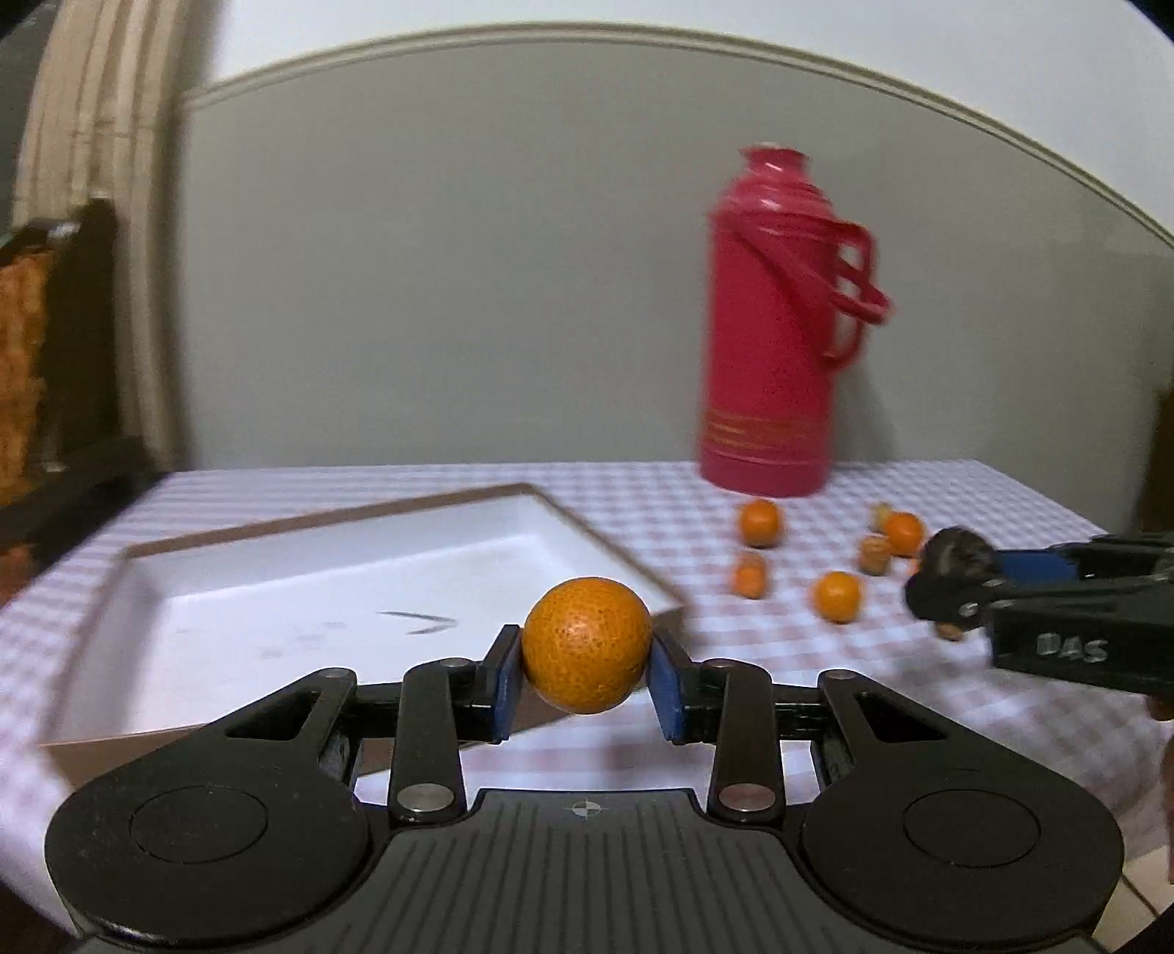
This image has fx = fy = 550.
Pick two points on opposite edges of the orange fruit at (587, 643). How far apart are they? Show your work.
Physical span ≈ 3.7 cm
Opposite edges: (587, 577), (587, 715)
Apparent span = 715 − 577 = 138 px
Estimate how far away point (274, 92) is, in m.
0.467
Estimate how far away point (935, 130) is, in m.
0.528
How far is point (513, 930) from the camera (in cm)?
4.0
